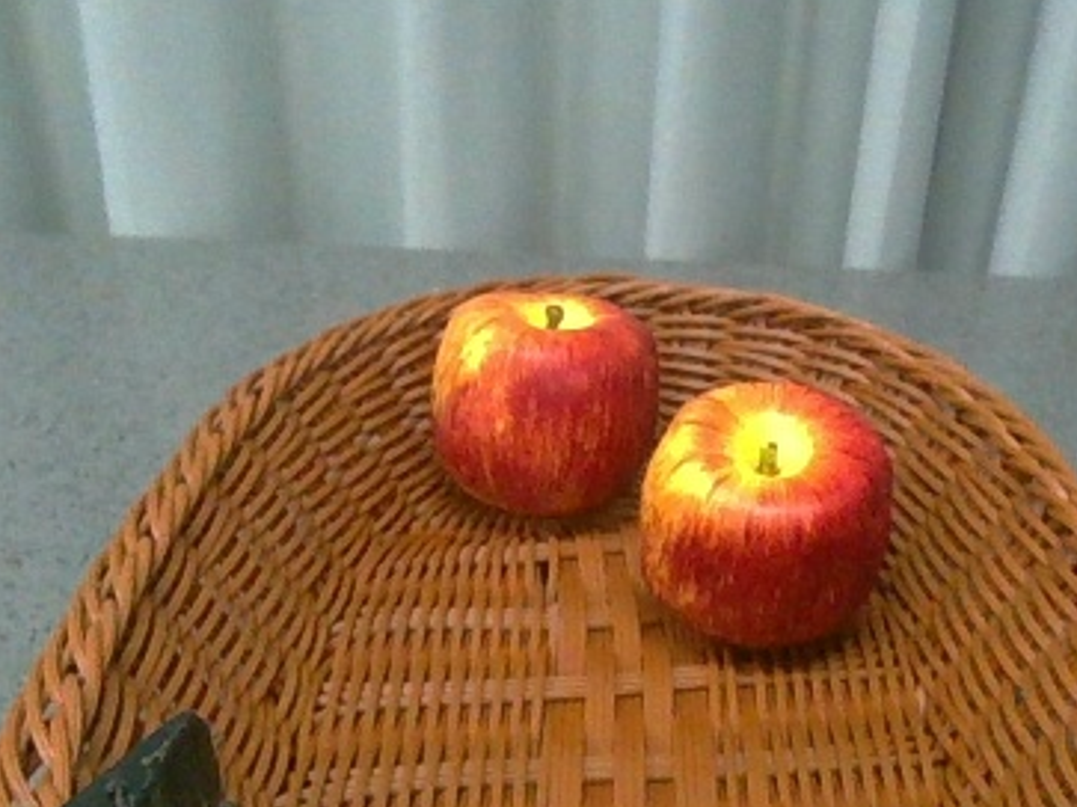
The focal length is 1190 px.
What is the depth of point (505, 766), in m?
0.30
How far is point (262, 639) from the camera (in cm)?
30.7
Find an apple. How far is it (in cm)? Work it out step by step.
Position in the image: (769, 476)
Opposite edges: (766, 384), (766, 645)
Span in the image = 645 - 384 = 261 px
Physical span ~ 7.2 cm
Distance from the camera = focal length * physical span / span in the image = 1190 * 7.2 / 261 = 32.8 cm
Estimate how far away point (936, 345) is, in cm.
56.3
